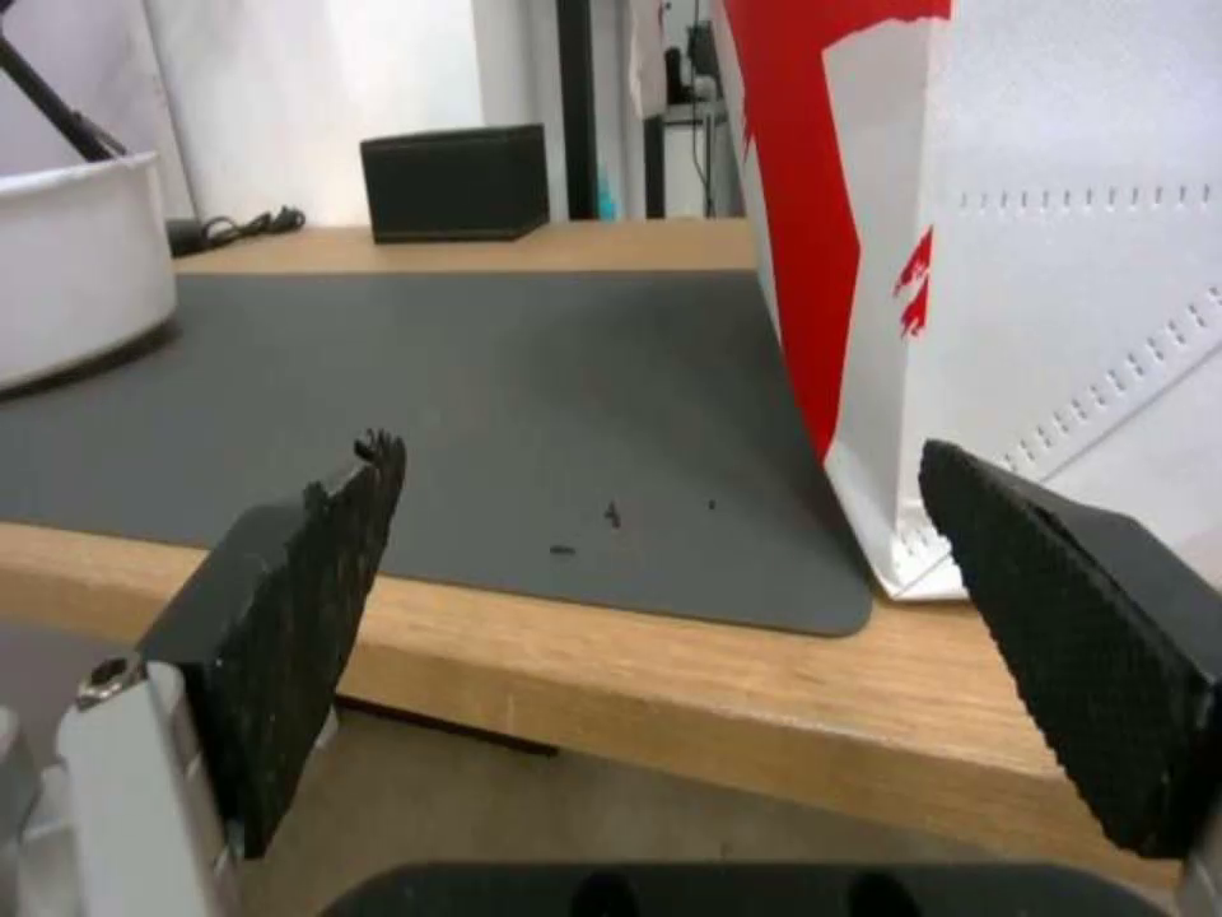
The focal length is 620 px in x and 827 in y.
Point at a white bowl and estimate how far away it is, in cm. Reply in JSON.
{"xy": [87, 275], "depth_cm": 44.2}
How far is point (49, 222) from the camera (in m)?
0.42
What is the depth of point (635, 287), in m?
0.55
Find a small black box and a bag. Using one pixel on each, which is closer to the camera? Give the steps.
Small black box: at (443, 186), depth ~ 75.9 cm
Bag: at (982, 180), depth ~ 19.3 cm
Comparison: 19.3 < 75.9
Closer: bag
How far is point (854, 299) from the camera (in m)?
0.22
